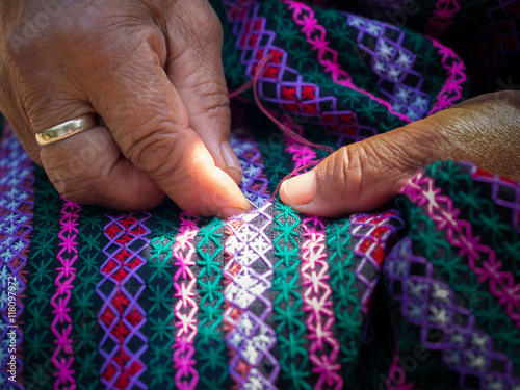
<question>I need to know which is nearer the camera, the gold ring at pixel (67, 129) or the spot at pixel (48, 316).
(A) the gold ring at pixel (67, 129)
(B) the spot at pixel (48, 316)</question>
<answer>(B)</answer>
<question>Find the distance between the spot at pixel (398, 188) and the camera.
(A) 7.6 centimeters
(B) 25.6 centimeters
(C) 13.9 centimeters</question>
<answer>(C)</answer>
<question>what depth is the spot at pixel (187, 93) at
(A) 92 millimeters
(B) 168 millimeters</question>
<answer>(B)</answer>
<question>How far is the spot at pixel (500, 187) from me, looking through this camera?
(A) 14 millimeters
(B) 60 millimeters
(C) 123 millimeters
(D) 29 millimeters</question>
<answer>(C)</answer>
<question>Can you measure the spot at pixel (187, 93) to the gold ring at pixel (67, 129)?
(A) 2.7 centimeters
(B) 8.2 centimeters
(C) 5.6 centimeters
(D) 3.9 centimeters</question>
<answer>(D)</answer>
